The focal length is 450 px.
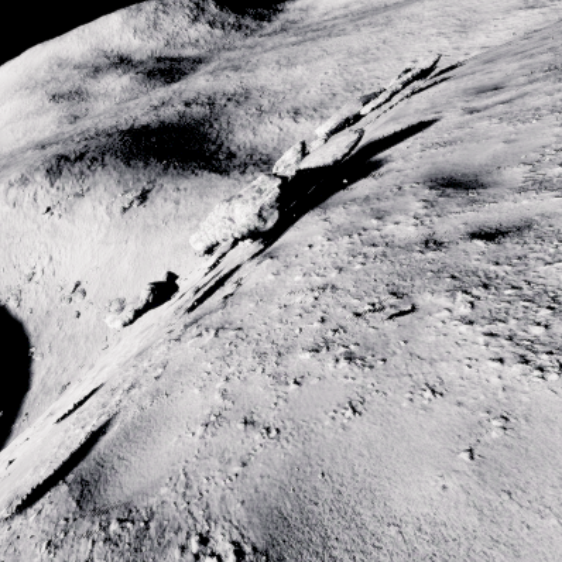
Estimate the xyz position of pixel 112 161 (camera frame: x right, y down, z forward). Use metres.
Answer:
(-25.23, -17.70, 65.57)

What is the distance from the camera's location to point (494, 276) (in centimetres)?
279

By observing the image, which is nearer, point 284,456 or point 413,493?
point 413,493

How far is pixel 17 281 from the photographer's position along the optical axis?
56.3m

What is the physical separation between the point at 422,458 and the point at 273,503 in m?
0.64

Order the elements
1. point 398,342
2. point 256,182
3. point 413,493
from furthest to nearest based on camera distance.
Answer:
1. point 256,182
2. point 398,342
3. point 413,493

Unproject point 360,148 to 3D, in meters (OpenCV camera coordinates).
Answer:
(1.33, -2.26, 7.91)

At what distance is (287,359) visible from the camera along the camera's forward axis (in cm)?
285

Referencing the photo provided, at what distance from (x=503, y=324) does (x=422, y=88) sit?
10299 mm

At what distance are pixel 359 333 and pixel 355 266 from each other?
3.30 feet

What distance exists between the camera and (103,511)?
2.24m

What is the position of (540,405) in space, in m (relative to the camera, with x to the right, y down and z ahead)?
(1.01, 0.49, 1.85)

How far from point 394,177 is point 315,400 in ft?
12.3

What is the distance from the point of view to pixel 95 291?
4970 cm

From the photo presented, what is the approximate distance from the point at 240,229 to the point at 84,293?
5015 centimetres

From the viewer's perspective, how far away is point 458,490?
1.65 metres

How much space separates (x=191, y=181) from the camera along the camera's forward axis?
58.0 m

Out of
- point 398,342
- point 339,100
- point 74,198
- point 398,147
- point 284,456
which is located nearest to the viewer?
point 284,456

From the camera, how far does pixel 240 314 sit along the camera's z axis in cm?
374

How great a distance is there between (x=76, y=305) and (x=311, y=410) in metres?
52.9

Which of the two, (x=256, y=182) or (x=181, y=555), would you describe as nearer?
(x=181, y=555)

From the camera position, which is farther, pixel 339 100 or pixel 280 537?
pixel 339 100

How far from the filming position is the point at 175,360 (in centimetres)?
353
